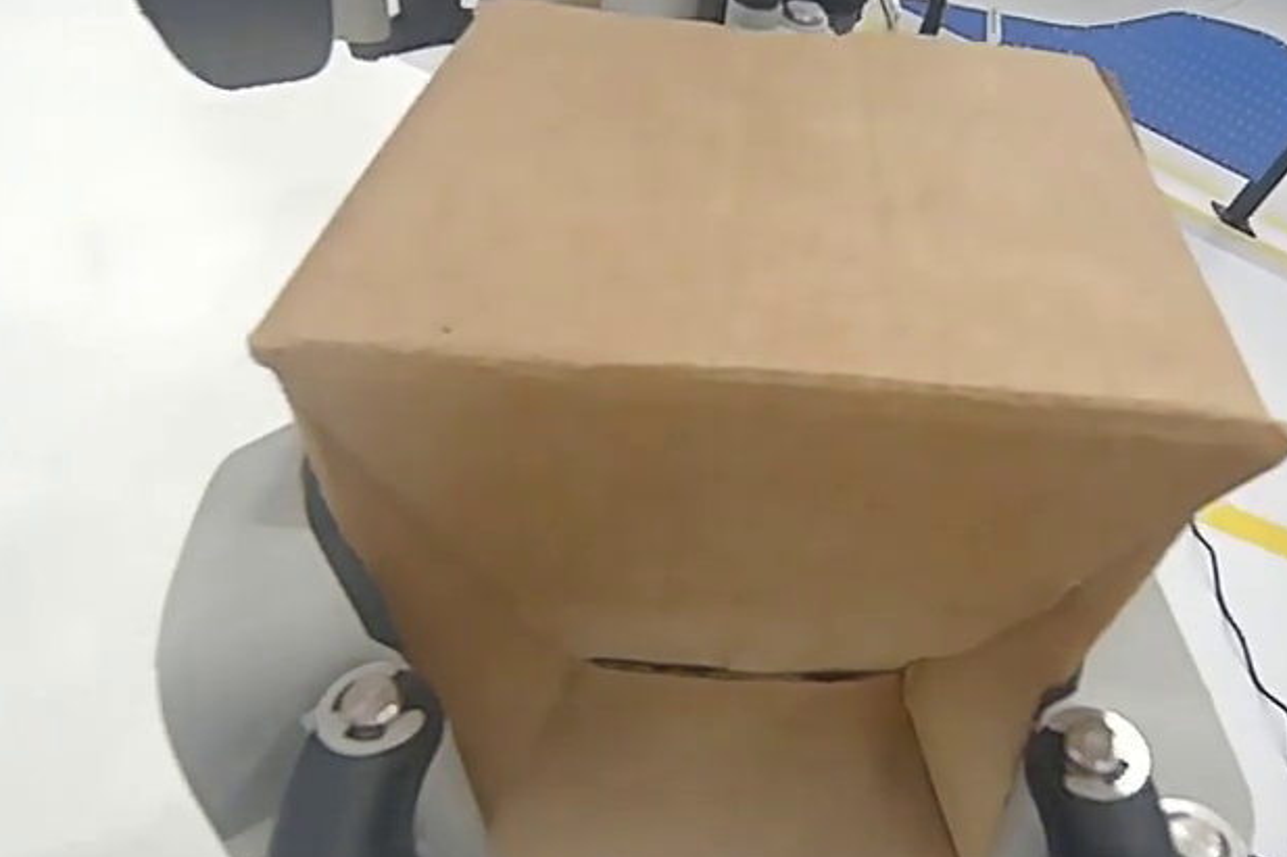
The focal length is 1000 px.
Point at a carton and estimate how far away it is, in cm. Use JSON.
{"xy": [754, 257], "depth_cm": 8.2}
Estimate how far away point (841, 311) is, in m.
0.08
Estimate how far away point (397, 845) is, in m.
0.08
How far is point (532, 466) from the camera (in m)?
0.08
